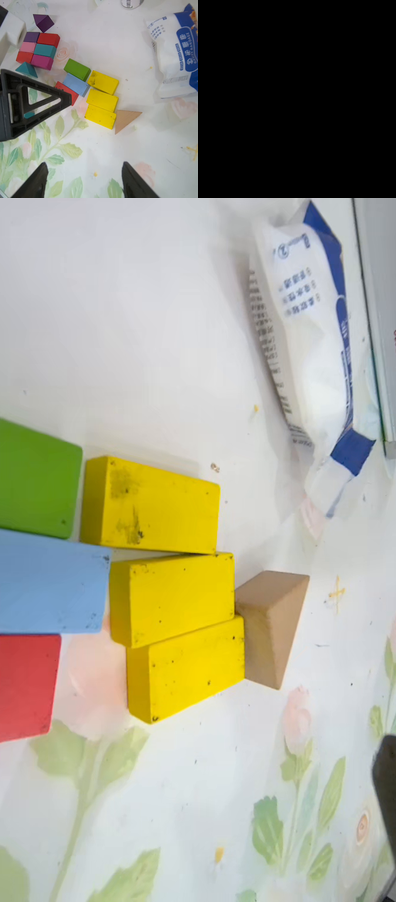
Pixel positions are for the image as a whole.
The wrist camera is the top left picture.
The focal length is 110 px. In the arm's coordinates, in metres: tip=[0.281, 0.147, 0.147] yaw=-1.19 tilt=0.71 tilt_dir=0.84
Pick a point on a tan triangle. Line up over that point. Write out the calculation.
Tan triangle: at (126, 120)
Where the gripper would land: (109, 141)
Offset right in the picture: about 0.034 m
Offset up in the picture: about 0.040 m
Picture right, in the arm's axes = (cos(yaw), sin(yaw)) = (cos(-1.19), sin(-1.19)) = (0.372, -0.928)
Picture up, in the arm's axes = (-sin(yaw), cos(yaw)) = (0.928, 0.372)
Move = offset right * picture right + offset up * picture up = 0.034 * (0.372, -0.928) + 0.040 * (0.928, 0.372) = (0.050, -0.017) m
New position = tip + move = (0.281, 0.147) + (0.050, -0.017) = (0.331, 0.130) m
Length of the move = sqrt(0.050^2 + (-0.017)^2) = 0.053 m
Already lined up (within 0.02 m)? 0.053 >= 0.02, so no
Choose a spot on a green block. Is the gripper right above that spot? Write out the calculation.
Green block: at (76, 69)
Where the gripper would land: (109, 141)
Offset right in the picture: about -0.068 m
Offset up in the picture: about 0.148 m
Picture right, in the arm's axes = (cos(yaw), sin(yaw)) = (cos(-1.19), sin(-1.19)) = (0.372, -0.928)
Picture up, in the arm's axes = (-sin(yaw), cos(yaw)) = (0.928, 0.372)
Move = offset right * picture right + offset up * picture up = -0.068 * (0.372, -0.928) + 0.148 * (0.928, 0.372) = (0.112, 0.118) m
New position = tip + move = (0.281, 0.147) + (0.112, 0.118) = (0.393, 0.265) m
Length of the move = sqrt(0.112^2 + 0.118^2) = 0.163 m
Lined up (within 0.02 m)? 0.163 >= 0.02, so no
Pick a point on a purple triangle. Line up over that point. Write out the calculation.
Purple triangle: at (42, 22)
Where the gripper would land: (109, 141)
Offset right in the picture: about -0.166 m
Offset up in the picture: about 0.286 m
Picture right, in the arm's axes = (cos(yaw), sin(yaw)) = (cos(-1.19), sin(-1.19)) = (0.372, -0.928)
Picture up, in the arm's axes = (-sin(yaw), cos(yaw)) = (0.928, 0.372)
Move = offset right * picture right + offset up * picture up = -0.166 * (0.372, -0.928) + 0.286 * (0.928, 0.372) = (0.204, 0.260) m
New position = tip + move = (0.281, 0.147) + (0.204, 0.260) = (0.485, 0.407) m
Length of the move = sqrt(0.204^2 + 0.260^2) = 0.330 m
Already lined up (within 0.02 m)? 0.330 >= 0.02, so no
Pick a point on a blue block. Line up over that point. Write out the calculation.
Blue block: at (76, 83)
Where the gripper would land: (109, 141)
Offset right in the picture: about -0.069 m
Offset up in the picture: about 0.116 m
Picture right, in the arm's axes = (cos(yaw), sin(yaw)) = (cos(-1.19), sin(-1.19)) = (0.372, -0.928)
Picture up, in the arm's axes = (-sin(yaw), cos(yaw)) = (0.928, 0.372)
Move = offset right * picture right + offset up * picture up = -0.069 * (0.372, -0.928) + 0.116 * (0.928, 0.372) = (0.082, 0.107) m
New position = tip + move = (0.281, 0.147) + (0.082, 0.107) = (0.363, 0.254) m
Length of the move = sqrt(0.082^2 + 0.107^2) = 0.135 m
Already lined up (within 0.02 m)? 0.135 >= 0.02, so no
